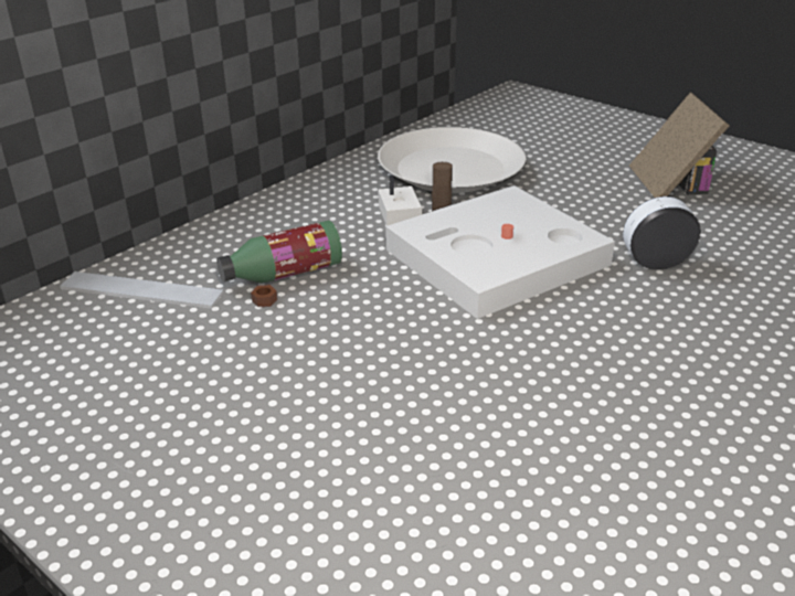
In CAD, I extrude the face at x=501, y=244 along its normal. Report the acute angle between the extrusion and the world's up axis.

Approximately 1 degree.

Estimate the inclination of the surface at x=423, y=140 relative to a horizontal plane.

Approximately 36 degrees.

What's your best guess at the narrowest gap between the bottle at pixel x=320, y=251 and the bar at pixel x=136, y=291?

Approximately 1 cm.

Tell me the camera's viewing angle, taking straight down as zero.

Approximately 57 degrees.

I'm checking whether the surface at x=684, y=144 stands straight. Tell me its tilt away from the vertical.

Approximately 34 degrees.

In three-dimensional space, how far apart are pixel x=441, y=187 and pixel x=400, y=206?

Approximately 6 cm.

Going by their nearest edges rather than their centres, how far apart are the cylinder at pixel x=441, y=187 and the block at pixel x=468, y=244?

Approximately 3 cm.

